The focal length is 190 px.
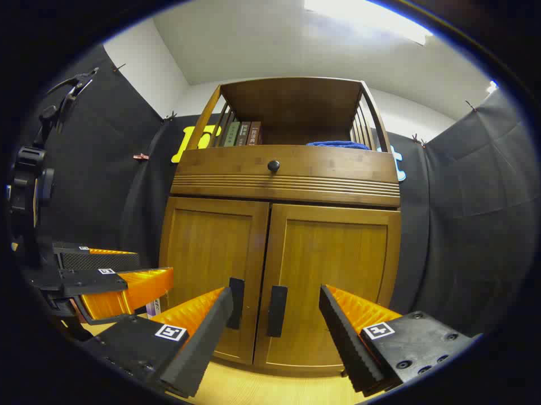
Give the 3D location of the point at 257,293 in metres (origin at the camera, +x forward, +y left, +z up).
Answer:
(0.319, 0.027, -0.208)

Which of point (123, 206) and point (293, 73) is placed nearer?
point (123, 206)

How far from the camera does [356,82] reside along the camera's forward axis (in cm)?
48.1

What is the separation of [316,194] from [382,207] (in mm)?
144

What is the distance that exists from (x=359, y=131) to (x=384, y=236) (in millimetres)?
540

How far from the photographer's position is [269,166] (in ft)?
1.210

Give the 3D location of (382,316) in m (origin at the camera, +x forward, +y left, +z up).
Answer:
(0.072, -0.068, -0.078)

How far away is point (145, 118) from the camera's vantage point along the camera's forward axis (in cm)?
86.7

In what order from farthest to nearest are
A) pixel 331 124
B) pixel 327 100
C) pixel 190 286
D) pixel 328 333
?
pixel 331 124, pixel 327 100, pixel 190 286, pixel 328 333

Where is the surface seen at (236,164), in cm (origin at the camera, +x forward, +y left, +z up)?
(40.9, 7.8, 10.1)

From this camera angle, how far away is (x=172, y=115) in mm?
1077

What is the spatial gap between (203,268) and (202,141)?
2.882ft

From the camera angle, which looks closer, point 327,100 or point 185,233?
point 185,233

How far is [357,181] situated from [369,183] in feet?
0.092

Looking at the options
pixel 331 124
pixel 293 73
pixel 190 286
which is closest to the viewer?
pixel 190 286

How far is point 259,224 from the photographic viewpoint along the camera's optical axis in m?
0.355

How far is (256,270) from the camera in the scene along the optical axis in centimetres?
33.1

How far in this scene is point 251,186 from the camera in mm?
382

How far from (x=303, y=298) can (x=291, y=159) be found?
1.091 ft

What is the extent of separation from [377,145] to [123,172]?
1520 millimetres

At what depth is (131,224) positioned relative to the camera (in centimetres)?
76.8

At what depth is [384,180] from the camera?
1.080 ft

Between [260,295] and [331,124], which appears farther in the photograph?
[331,124]
